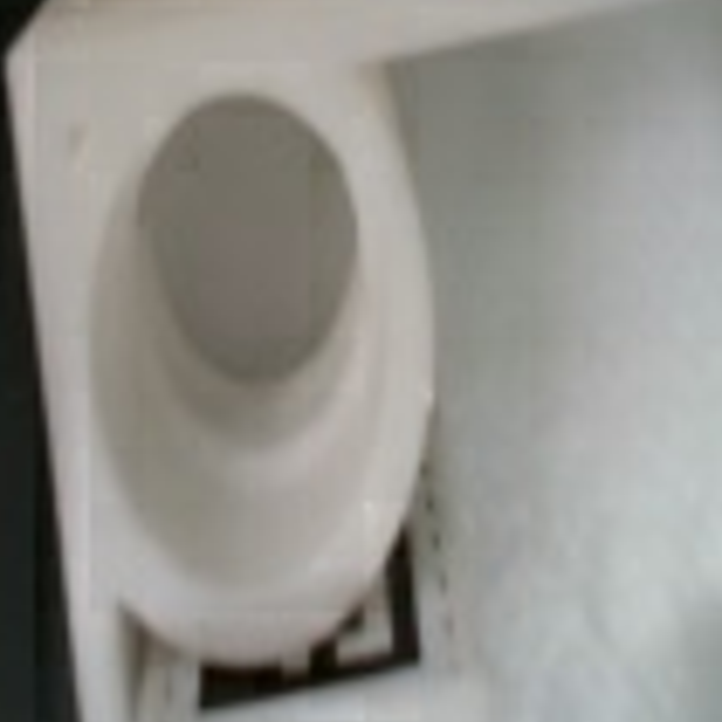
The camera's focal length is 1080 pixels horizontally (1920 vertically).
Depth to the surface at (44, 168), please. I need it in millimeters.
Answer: 93 mm
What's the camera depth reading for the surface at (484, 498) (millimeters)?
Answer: 128 mm
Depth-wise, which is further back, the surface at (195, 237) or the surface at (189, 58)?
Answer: the surface at (195, 237)
